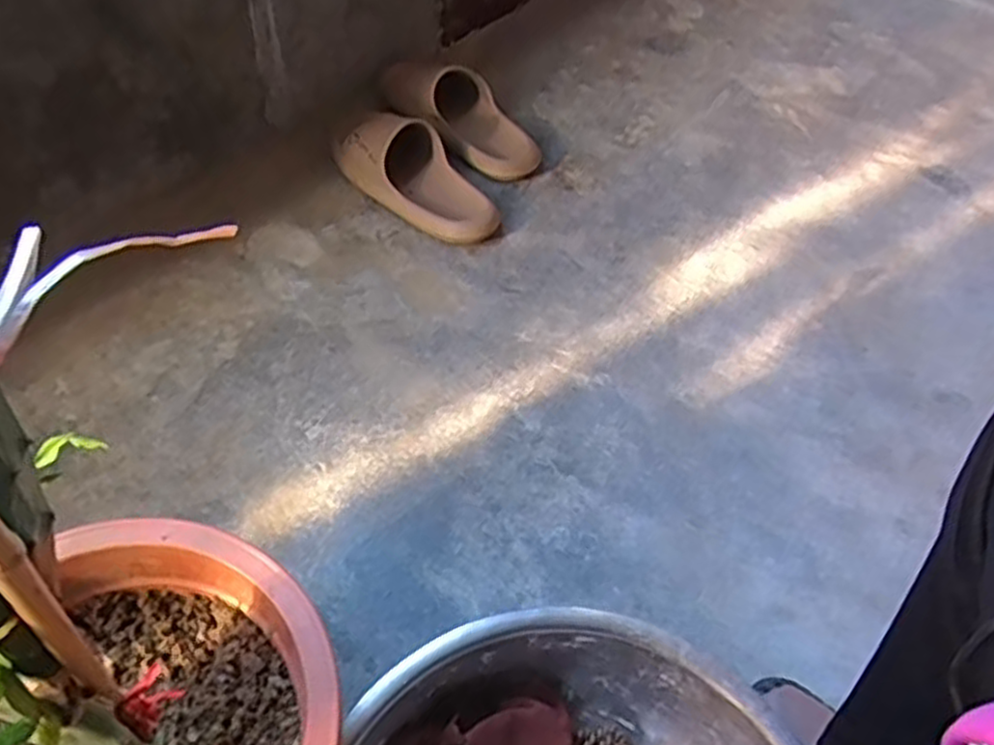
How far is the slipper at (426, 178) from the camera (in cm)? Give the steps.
Edges: (348, 124), (494, 233)
Actual size across the view ≈ 24.5 cm
Size in the image = √((494 − 348)² + (233 − 124)²) = 182 px
Focal length ≈ 770 px
Distance = focal length × actual size ÷ size in the image = 770 × 24.5 ÷ 182 = 103.7 cm
